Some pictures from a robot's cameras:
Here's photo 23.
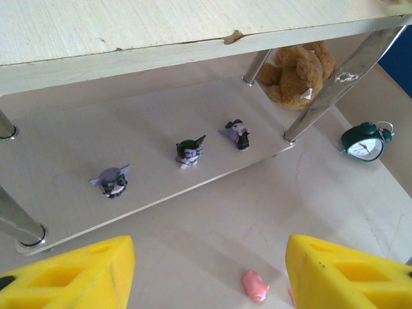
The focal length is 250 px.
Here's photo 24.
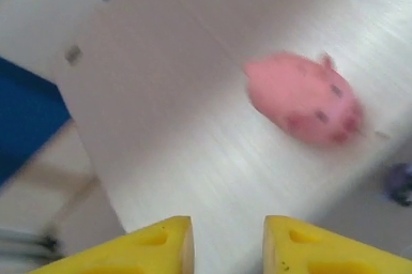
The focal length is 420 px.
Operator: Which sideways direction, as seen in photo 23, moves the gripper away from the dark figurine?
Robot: right
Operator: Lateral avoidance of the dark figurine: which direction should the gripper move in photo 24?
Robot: left
